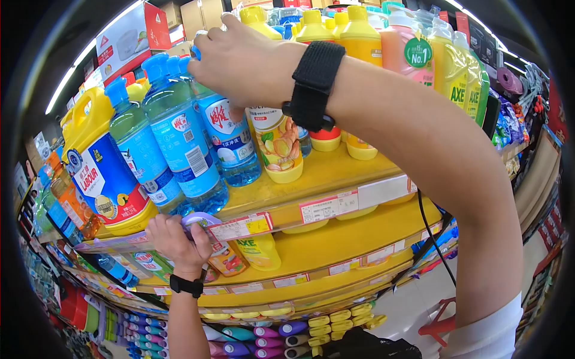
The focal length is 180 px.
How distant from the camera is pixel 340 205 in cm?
25.9

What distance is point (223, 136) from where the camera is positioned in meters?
0.23

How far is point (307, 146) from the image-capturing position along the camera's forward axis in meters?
0.32

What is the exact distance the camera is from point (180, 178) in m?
0.20

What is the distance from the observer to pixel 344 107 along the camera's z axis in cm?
9.7

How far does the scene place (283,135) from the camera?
0.22 meters

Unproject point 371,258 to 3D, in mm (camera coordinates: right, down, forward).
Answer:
(213, 202, 443)

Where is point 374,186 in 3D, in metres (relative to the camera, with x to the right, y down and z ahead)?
(0.119, 0.001, 0.252)

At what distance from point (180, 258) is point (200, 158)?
0.505ft

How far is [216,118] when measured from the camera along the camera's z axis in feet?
0.70

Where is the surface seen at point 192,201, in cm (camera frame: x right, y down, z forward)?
(-15.9, 2.5, 25.7)

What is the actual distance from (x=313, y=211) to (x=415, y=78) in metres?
0.25

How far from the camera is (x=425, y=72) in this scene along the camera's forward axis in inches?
6.93

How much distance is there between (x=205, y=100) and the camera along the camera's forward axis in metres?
0.20

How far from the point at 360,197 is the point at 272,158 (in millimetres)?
138

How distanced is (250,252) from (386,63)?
0.44 m

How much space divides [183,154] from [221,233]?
0.13 m

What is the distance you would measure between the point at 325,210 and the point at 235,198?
13.3cm
